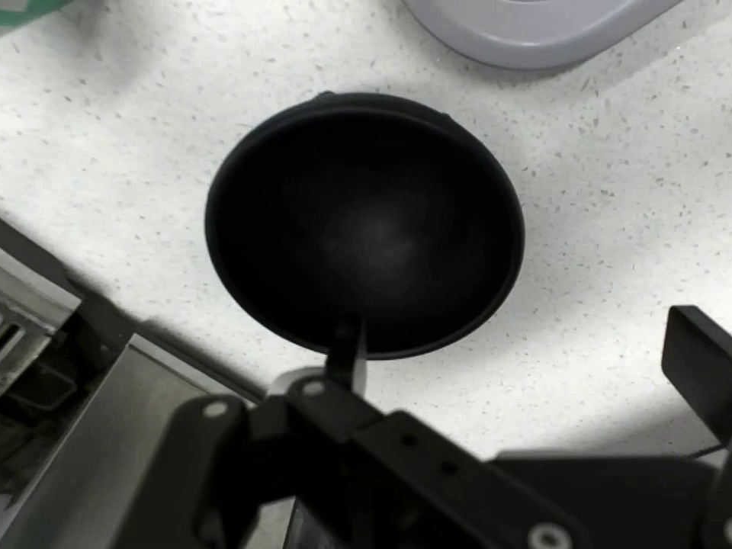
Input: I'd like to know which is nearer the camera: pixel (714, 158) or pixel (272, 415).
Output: Pixel (272, 415) is closest.
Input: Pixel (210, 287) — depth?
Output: 31.9 centimeters, roughly.
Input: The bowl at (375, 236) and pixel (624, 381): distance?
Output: About 20.1 centimeters.
